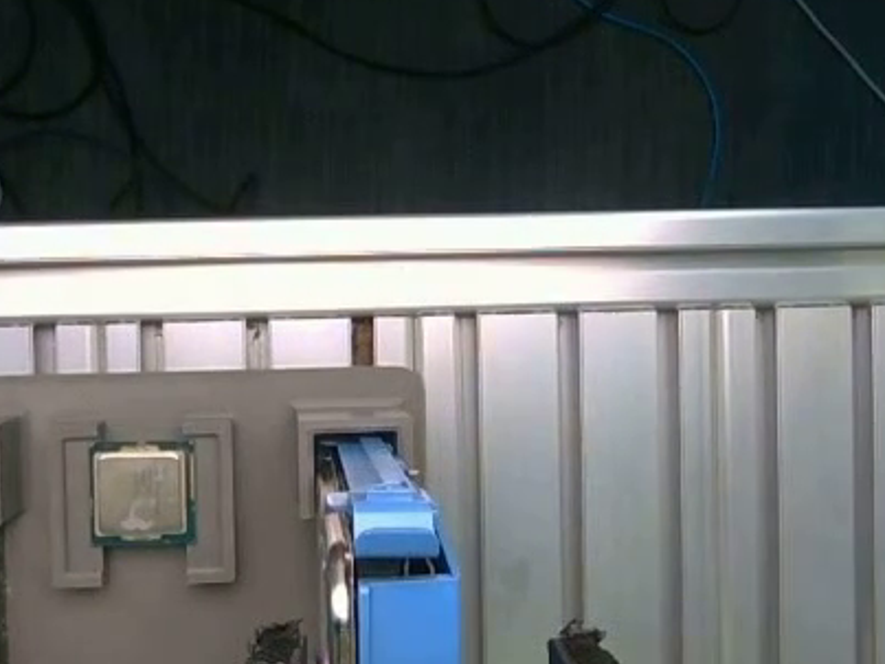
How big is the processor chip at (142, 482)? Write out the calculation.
True size: about 3.5 cm
Opposite edges: (142, 445), (142, 544)
Size in the image = 544 - 445 = 99 px
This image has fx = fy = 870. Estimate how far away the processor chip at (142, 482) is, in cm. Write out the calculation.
Depth = focal length * true size / size in the image = 870 * 3.5 / 99 = 30.8 cm
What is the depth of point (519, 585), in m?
0.335
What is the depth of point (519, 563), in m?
0.335
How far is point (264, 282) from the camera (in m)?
0.329
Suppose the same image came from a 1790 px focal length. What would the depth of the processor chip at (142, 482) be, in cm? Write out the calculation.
Depth = focal length * true size / size in the image = 1790 * 3.5 / 99 = 63.3 cm
